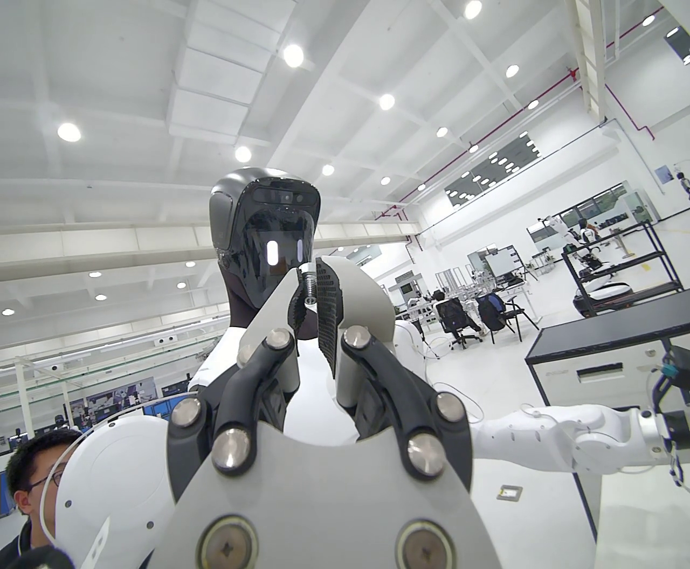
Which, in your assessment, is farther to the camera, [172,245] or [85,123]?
[172,245]

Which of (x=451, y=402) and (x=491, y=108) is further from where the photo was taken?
(x=491, y=108)

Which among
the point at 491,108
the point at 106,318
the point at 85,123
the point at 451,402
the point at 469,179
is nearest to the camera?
the point at 451,402

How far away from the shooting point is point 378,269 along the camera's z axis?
6.53 m

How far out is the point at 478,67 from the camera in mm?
3884

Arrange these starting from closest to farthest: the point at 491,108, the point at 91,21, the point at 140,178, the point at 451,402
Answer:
the point at 451,402 → the point at 91,21 → the point at 140,178 → the point at 491,108

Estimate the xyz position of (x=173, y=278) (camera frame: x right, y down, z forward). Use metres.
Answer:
(-3.342, 0.003, 5.519)

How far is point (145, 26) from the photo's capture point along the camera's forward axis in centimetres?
223.0

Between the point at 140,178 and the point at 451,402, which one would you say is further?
the point at 140,178

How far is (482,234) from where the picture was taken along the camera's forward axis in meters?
5.54

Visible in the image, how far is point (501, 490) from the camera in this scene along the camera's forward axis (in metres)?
1.29

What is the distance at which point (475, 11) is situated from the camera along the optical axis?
3.01 metres

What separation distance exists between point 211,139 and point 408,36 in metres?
2.96

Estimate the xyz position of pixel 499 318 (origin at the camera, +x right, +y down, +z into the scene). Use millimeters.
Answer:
(2541, 609, 3738)

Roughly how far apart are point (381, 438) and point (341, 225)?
639.9cm

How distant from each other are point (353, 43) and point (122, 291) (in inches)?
229.43

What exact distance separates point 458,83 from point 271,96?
3116mm

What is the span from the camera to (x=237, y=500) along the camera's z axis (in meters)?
0.05

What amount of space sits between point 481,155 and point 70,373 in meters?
9.51

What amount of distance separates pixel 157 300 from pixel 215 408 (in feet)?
22.24

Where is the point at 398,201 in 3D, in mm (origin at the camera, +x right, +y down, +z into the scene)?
(1836, -2069, 6883)

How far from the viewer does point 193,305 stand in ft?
19.50

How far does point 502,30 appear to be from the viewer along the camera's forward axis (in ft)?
11.05
